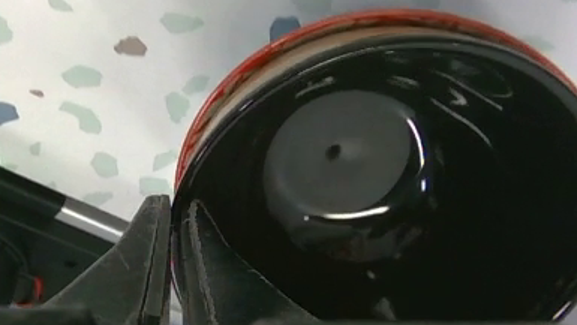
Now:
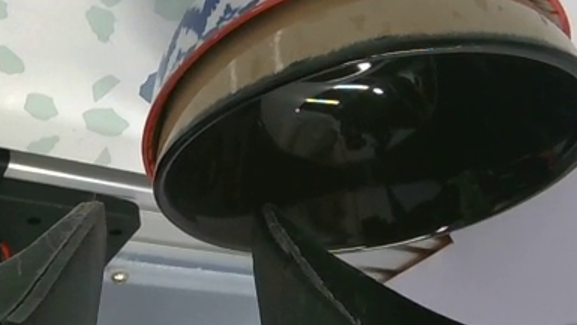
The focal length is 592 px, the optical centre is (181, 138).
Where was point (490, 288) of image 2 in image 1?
out of view
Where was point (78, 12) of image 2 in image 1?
[160, 94]
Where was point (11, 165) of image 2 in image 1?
[64, 209]
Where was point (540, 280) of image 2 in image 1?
out of view
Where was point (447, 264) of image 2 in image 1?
out of view
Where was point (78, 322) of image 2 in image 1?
on the gripper
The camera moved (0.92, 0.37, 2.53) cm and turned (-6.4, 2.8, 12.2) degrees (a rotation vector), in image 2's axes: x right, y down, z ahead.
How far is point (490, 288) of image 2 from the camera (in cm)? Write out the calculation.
Match in image 1: out of view, so can't triangulate
Depth: about 33.0 cm
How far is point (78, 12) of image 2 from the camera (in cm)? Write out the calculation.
Match in image 1: (160, 94)
Lens distortion: small
Without the rotation = (160, 94) rotated by (6.4, -2.8, -12.2) degrees = (115, 36)
Disparity in x = 115 - 78 = 37 px
Pixels from centre = 115 - 181 = -66 px
Depth = (focal length * move right - pixels from centre * move ahead) / disparity = (592 * 0.92 - (-66) * 2.53) / 37 = (544.64 - (-166.98)) / 37 = 711.62 / 37 = 19.2 cm
